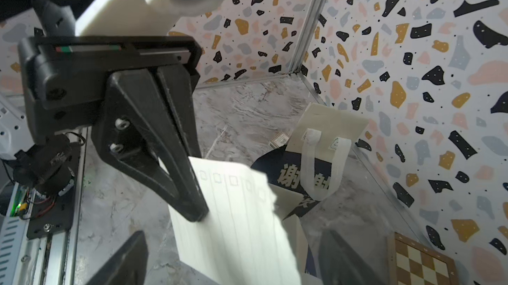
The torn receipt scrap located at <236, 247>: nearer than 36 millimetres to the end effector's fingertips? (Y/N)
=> Y
